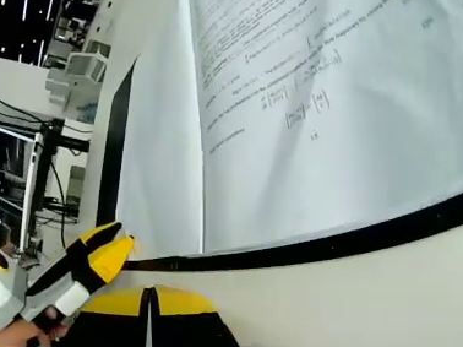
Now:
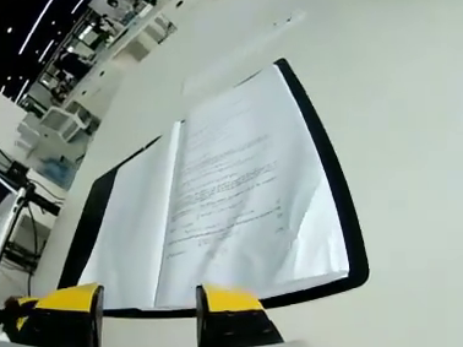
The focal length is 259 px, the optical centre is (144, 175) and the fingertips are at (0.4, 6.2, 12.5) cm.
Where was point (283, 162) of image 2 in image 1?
out of view
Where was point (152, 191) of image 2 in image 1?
[169, 61]
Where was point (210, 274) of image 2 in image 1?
[303, 158]
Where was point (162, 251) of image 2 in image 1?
[201, 143]
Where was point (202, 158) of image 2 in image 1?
out of view
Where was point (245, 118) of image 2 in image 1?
out of view
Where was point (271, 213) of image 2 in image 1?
[387, 3]
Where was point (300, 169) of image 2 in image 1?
out of view
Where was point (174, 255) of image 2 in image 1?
[224, 142]
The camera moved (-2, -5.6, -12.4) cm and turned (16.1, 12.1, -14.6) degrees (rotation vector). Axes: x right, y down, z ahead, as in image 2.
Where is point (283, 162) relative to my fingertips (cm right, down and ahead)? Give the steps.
In image 1: out of view, so can't triangulate
Estimated depth: about 21.9 cm
Right of the camera: about 13.2 cm
Down from the camera: about -1.2 cm
From the fingertips = (right, down, depth) - fingertips = (13.2, -1.2, 21.9) - (0.4, 6.2, 12.5) = (12.8, -7.4, 9.4) cm
If I closed now, would that point be between the fingertips? no
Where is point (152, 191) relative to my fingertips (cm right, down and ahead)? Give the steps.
In image 1: (169, 61)
Lens distortion: too large to triangulate
Estimated depth: about 38.0 cm
Right of the camera = (x - centre x) * depth / focal length = (152 - 144) * 38.0 / 259 = 1.2 cm
Down from the camera = (y - centre y) * depth / focal length = (191 - 175) * 38.0 / 259 = 2.3 cm
From the fingertips = (right, down, depth) - fingertips = (1.2, 2.3, 38.0) - (0.4, 6.2, 12.5) = (0.8, -3.9, 25.5) cm
If I closed now, would that point be between the fingertips? no
